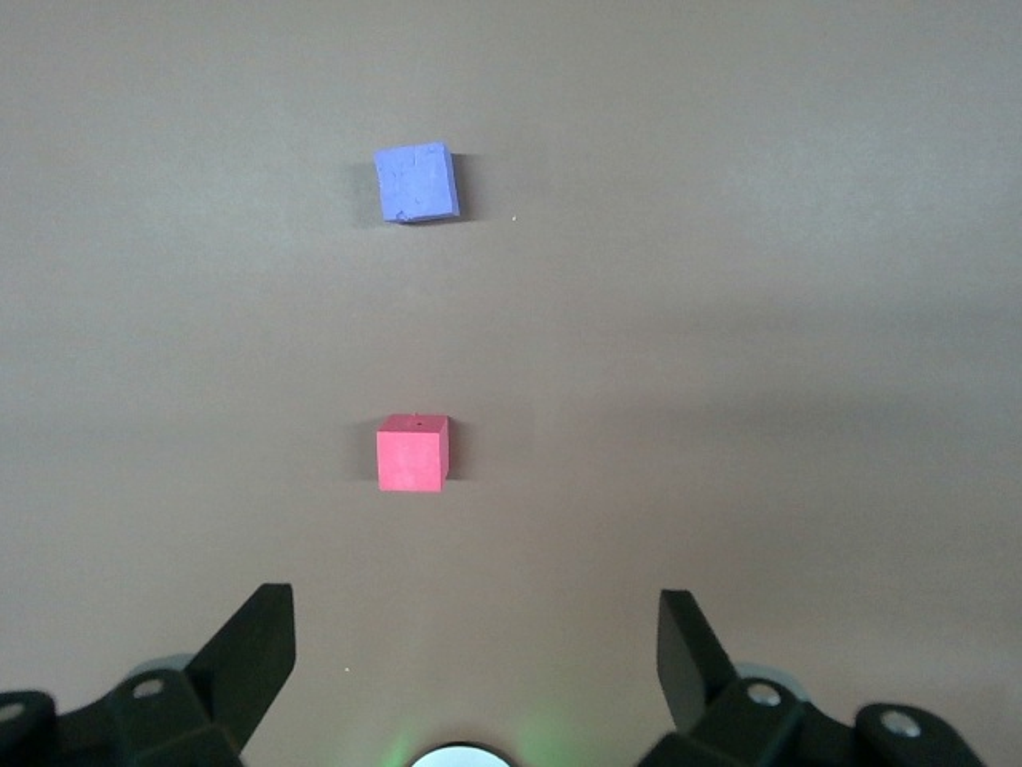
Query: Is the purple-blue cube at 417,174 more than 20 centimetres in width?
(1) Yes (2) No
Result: 2
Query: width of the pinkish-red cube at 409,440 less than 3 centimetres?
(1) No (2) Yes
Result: 1
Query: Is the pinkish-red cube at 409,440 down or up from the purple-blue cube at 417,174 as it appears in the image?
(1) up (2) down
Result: 2
